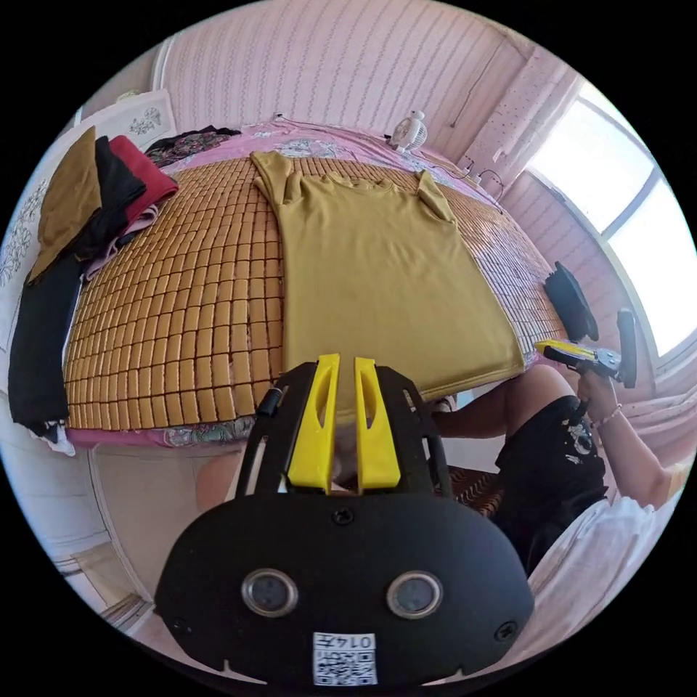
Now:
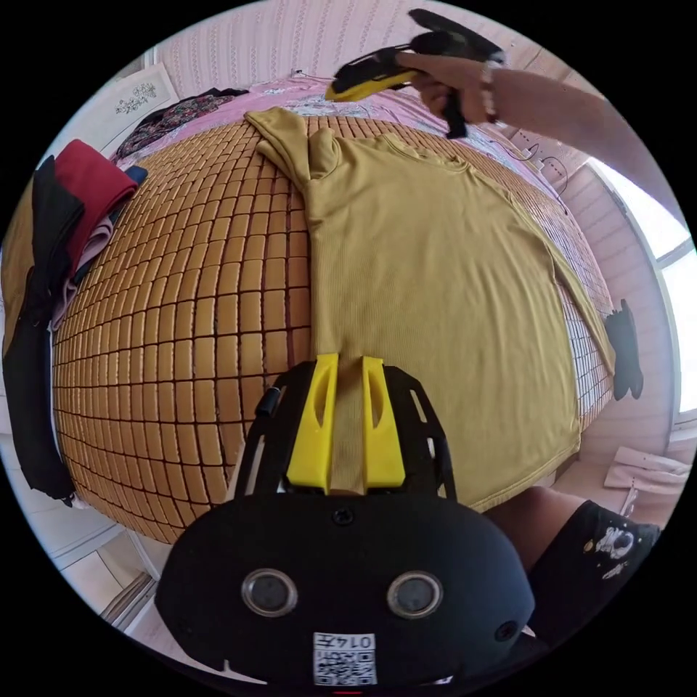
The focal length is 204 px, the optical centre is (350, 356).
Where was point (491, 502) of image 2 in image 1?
[452, 370]
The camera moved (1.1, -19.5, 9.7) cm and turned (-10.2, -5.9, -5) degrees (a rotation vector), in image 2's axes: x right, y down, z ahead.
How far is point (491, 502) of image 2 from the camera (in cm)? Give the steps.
Match in image 1: (452, 370)
Lens distortion: too large to triangulate
Depth ≈ 17.8 cm
